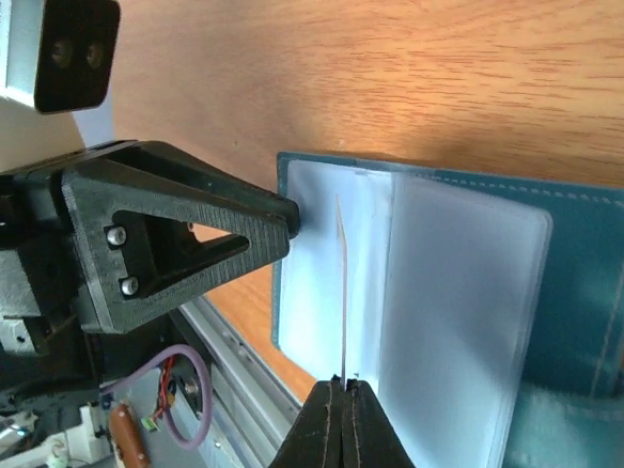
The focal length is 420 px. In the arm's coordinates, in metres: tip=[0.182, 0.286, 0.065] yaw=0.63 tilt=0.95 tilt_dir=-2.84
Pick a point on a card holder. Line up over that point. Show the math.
Card holder: pixel (578, 408)
Where the gripper would land: (449, 359)
Gap right in the image: about 0.034 m
Gap up in the image: about 0.000 m
Image right, in the arm's axes = (cos(yaw), sin(yaw)) = (cos(0.63), sin(0.63)) = (0.808, 0.589)
Image up, in the arm's axes = (-sin(yaw), cos(yaw)) = (-0.589, 0.808)
Move = gap right * image right + gap up * image up = 0.034 * (0.808, 0.589) + 0.000 * (-0.589, 0.808) = (0.027, 0.020) m
New position = tip + move = (0.182, 0.286) + (0.027, 0.020) = (0.209, 0.306) m
Length of the move = sqrt(0.027^2 + 0.020^2) = 0.034 m
Lined up before the move (within 0.02 m)? 0.034 >= 0.02, so no
